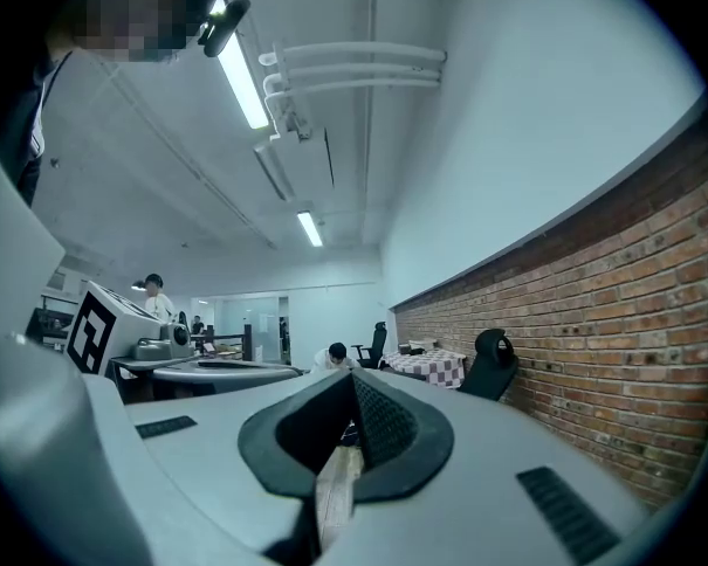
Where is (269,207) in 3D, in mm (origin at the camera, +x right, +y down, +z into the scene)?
(-1540, -1382, 2896)

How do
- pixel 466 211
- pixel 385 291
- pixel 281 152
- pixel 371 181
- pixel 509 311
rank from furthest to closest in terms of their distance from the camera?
pixel 385 291
pixel 371 181
pixel 281 152
pixel 466 211
pixel 509 311

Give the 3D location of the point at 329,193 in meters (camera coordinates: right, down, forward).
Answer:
(-0.318, -1.164, 2.131)

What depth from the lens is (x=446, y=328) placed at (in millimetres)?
1681

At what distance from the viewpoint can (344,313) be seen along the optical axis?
4.118 meters

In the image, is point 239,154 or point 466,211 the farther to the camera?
point 239,154

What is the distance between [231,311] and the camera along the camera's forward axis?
4272 mm

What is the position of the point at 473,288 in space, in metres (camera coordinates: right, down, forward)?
(0.929, 0.042, 1.222)

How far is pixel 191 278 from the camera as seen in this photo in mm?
4150

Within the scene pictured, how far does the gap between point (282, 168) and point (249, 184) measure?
109.6 centimetres

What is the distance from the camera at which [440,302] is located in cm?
180.0

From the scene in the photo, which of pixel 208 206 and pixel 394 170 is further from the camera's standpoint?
pixel 208 206

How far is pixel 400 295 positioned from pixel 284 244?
126.59 inches

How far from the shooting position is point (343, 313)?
4.118 metres

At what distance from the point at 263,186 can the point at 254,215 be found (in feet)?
2.986

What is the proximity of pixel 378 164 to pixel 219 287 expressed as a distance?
487.0 centimetres

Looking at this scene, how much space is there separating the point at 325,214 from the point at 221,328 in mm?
4178

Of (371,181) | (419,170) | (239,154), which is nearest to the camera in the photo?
(419,170)

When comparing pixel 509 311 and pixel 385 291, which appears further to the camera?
pixel 385 291

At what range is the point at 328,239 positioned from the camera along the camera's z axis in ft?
13.665

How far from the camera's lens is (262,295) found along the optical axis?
4.351 m

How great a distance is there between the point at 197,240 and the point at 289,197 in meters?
3.612

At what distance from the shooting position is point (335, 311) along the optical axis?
13.542 ft
